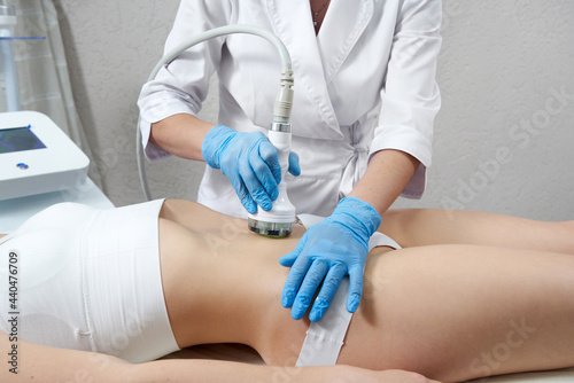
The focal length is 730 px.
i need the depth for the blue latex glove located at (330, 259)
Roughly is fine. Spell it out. Ninety-five centimetres.
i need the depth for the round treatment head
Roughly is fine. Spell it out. One hundred three centimetres.
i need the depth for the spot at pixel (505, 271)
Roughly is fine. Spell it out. Ninety centimetres.
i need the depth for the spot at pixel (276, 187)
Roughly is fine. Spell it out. One hundred four centimetres.
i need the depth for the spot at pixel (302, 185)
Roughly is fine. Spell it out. One hundred twenty-eight centimetres.
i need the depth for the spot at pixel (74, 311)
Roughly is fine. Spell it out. Ninety-one centimetres.
